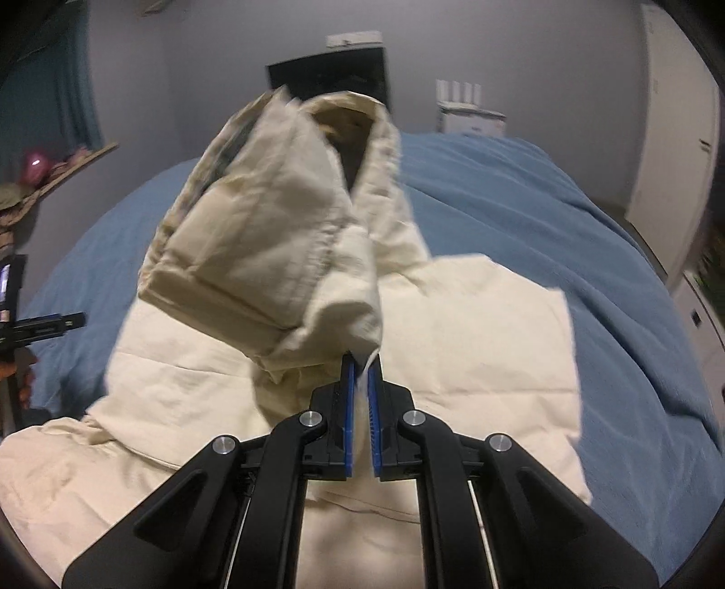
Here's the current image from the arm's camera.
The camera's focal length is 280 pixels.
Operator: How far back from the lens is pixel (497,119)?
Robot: 121.9 centimeters
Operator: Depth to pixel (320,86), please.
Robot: 129.4 centimeters
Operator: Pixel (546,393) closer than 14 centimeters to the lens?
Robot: No
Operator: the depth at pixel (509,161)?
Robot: 53.8 centimeters
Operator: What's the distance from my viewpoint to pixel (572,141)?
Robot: 122.9 centimeters
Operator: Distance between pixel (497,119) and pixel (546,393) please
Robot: 161.6 centimeters
